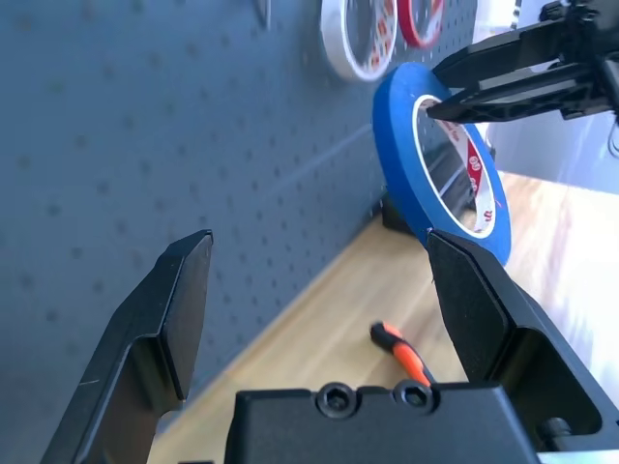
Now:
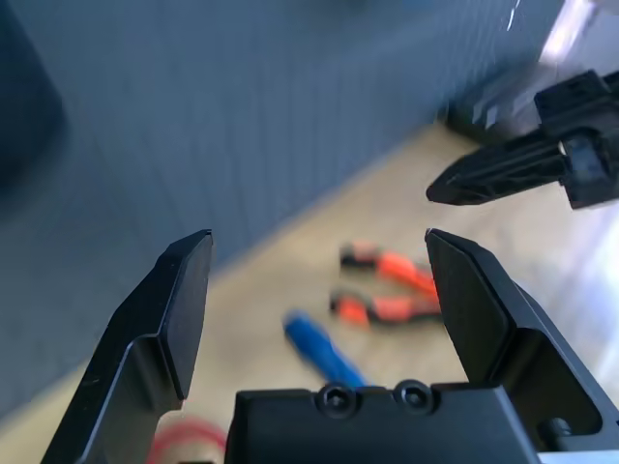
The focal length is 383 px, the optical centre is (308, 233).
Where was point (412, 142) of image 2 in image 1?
[353, 243]
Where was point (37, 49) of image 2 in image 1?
out of view
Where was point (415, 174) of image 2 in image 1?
[360, 275]
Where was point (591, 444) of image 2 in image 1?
on the gripper
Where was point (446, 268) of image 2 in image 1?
on the gripper
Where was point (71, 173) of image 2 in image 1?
out of view
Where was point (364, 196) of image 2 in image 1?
[312, 307]
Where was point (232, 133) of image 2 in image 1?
hidden
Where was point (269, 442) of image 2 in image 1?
on the gripper
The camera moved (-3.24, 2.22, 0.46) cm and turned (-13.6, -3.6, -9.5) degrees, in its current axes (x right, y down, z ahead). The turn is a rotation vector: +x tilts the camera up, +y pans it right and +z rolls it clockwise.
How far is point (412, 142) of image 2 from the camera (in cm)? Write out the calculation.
Match in image 1: (353, 243)
Lens distortion: small
Without the rotation = (353, 243) rotated by (13.6, 3.6, 9.5) degrees = (384, 161)
Parallax in x = 384 − 412 = -28 px
Pixels from centre = 384 − 308 = 76 px
Depth = (focal length × move right − pixels from centre × move ahead) / parallax = (383 × (-3.24) − 76 × 0.46) / (-28) = (-1240.92 − 34.96) / (-28) = -1275.88 / (-28) = 45.6 cm
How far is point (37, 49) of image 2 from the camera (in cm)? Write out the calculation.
Match in image 1: out of view, so can't triangulate
Depth by eye ≈ 14.7 cm
